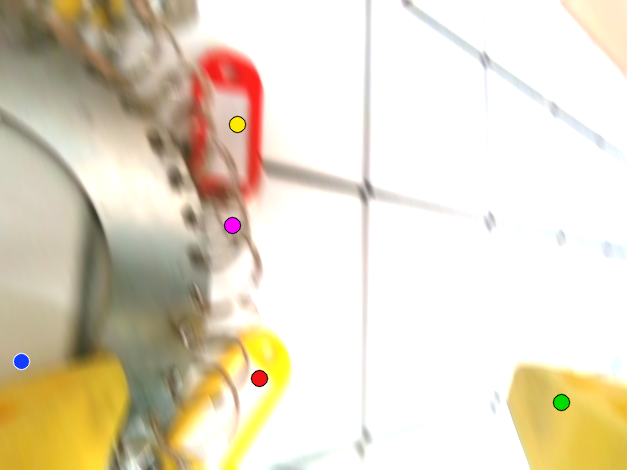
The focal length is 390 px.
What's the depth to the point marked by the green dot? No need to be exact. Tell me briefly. Estimated at 8cm.
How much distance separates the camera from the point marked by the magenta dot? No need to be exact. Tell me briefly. Close to 12cm.
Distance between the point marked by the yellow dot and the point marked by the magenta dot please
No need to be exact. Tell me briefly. I'd say 3cm.
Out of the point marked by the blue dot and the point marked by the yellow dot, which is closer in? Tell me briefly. I'd say the point marked by the blue dot.
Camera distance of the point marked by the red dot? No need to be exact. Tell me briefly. The point marked by the red dot sits about 13cm away.
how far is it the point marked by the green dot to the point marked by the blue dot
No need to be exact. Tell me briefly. ~12cm
